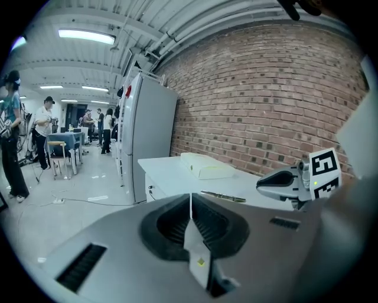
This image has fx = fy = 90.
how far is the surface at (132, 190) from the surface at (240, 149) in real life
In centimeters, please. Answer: 121.6 cm
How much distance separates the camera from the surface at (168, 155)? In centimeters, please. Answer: 122.8 cm
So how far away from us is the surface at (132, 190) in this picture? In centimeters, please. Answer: 89.9 cm
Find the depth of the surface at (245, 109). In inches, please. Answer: 25.0 in
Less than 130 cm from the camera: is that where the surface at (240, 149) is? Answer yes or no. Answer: yes
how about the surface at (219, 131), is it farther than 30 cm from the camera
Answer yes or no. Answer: yes
